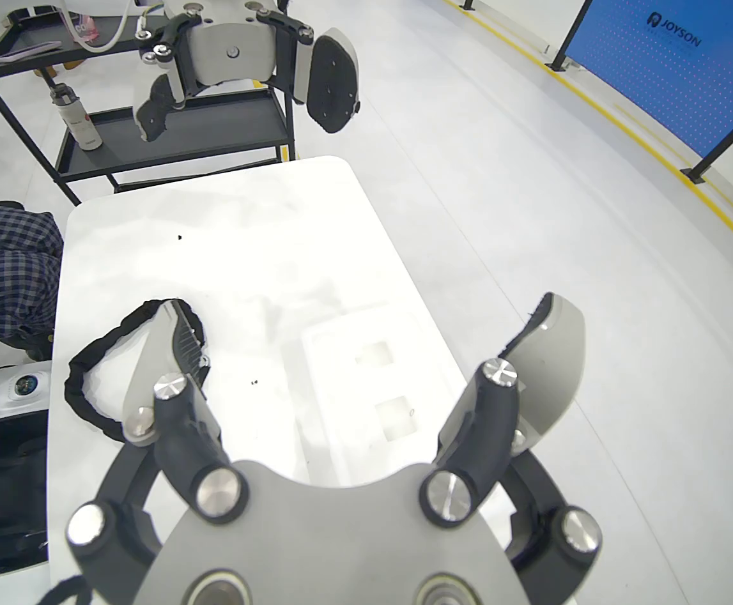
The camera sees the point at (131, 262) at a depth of 19.8 in.
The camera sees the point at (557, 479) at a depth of 39.5 in.
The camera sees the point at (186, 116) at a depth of 39.5 in.
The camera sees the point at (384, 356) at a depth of 18.3 in.
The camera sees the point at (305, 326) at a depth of 19.6 in.
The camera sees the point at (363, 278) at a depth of 21.6 in.
